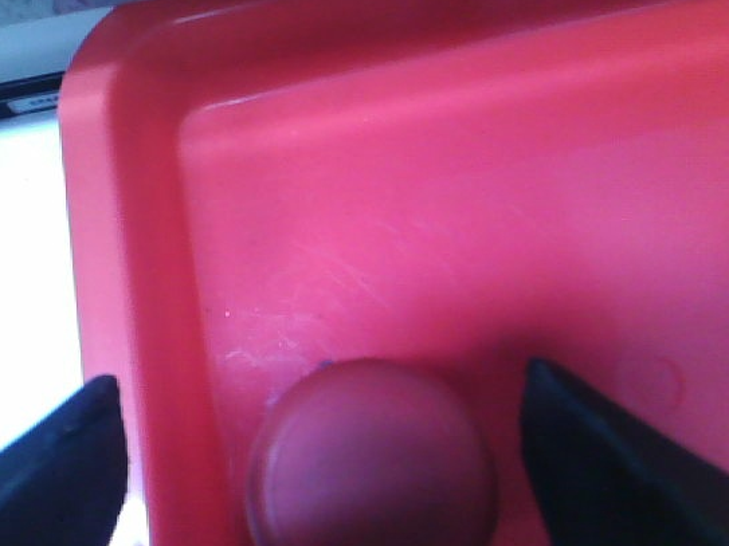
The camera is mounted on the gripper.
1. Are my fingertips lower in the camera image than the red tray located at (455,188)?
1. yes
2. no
1
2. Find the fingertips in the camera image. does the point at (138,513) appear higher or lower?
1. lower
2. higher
1
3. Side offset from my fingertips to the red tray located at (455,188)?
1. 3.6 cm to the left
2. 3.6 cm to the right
2
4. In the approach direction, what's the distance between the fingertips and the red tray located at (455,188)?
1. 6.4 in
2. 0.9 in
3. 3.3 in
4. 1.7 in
3
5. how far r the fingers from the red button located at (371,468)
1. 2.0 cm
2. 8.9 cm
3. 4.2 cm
1
